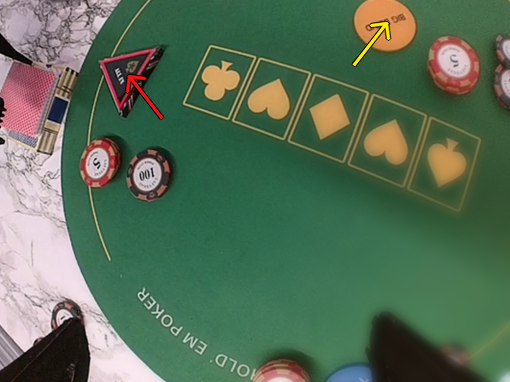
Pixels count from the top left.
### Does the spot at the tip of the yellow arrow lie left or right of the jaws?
Right, judging by the image.

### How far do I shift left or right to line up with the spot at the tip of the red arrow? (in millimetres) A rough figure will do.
Something like 85 mm to the left.

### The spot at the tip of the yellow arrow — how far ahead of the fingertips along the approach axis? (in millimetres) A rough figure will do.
183 mm from the fingertips.

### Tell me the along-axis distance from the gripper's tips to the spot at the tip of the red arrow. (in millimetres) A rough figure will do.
Approx. 221 mm.

